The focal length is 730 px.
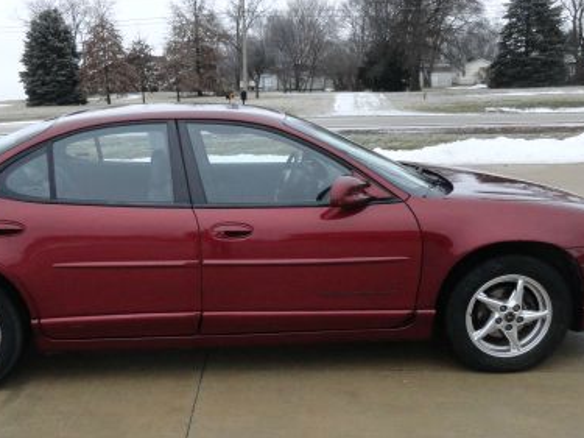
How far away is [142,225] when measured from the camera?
141 inches

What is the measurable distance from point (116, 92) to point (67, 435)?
44.5 m

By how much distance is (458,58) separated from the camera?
65.2 m

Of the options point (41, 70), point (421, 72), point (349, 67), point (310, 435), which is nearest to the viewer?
point (310, 435)

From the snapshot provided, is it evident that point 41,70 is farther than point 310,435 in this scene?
Yes

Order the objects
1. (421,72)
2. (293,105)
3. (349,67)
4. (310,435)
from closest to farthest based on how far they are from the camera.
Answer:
1. (310,435)
2. (293,105)
3. (421,72)
4. (349,67)

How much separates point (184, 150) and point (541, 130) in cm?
1553

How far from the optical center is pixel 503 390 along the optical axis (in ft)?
12.3

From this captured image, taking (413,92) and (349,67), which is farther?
(349,67)

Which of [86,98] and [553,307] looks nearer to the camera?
[553,307]

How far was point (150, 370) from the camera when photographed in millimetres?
3959

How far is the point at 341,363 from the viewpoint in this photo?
4.05 metres

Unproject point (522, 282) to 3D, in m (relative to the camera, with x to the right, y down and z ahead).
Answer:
(1.18, 0.33, 3.85)

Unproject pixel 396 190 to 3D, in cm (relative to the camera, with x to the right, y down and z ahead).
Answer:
(53, -14, 382)

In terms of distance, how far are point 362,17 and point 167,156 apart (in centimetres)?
6672

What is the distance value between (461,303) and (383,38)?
183ft

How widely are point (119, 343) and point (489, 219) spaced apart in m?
2.00

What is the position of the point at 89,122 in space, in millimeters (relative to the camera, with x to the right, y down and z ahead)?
(-1071, -511, 3815)

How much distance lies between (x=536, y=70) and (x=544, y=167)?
48.0 m

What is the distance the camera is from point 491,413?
137 inches

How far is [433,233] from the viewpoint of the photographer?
12.3ft

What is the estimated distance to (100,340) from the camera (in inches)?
144

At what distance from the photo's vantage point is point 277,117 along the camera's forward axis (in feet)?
13.6
